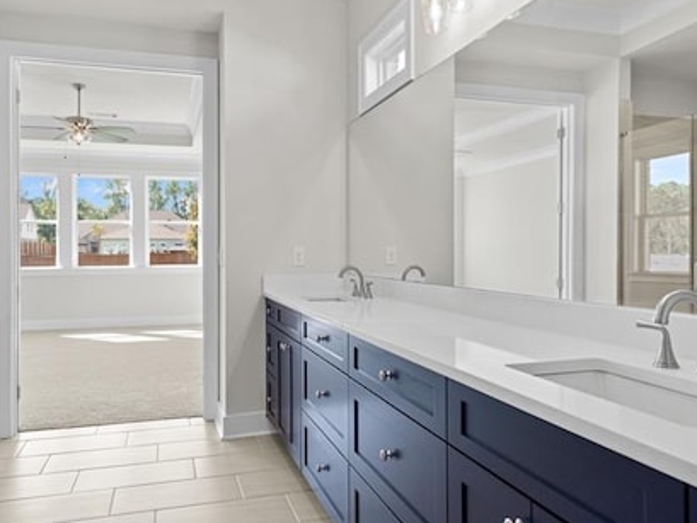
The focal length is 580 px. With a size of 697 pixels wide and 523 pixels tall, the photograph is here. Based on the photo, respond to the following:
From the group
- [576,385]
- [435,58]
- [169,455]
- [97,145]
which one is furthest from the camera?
[97,145]

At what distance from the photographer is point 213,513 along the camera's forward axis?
2.42m

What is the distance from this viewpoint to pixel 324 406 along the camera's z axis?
227 centimetres

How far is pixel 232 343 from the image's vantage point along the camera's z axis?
11.2 ft

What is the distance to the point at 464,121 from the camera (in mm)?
2345

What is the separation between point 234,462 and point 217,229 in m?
1.44

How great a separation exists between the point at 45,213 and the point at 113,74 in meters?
3.33

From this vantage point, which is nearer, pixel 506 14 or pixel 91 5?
pixel 506 14

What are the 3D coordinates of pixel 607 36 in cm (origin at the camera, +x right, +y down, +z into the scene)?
(72, -63, 164)

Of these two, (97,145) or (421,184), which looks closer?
(421,184)

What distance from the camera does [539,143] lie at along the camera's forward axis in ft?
6.37

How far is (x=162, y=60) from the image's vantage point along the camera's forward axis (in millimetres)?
3626

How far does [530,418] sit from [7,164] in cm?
336

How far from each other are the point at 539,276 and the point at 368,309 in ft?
2.74

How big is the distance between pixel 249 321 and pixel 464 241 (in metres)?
1.55

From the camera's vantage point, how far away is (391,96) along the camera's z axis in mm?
2983

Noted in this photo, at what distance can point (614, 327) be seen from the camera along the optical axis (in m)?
1.64

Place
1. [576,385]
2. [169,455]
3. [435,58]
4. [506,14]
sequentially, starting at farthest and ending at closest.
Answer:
[169,455] → [435,58] → [506,14] → [576,385]

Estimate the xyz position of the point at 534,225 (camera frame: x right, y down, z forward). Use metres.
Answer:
(0.63, -0.12, 2.00)

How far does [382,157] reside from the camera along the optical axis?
3.13 metres

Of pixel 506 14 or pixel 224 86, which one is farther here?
pixel 224 86

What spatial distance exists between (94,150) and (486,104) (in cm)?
683

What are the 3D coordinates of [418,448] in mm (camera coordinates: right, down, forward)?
(176, 474, 1484)
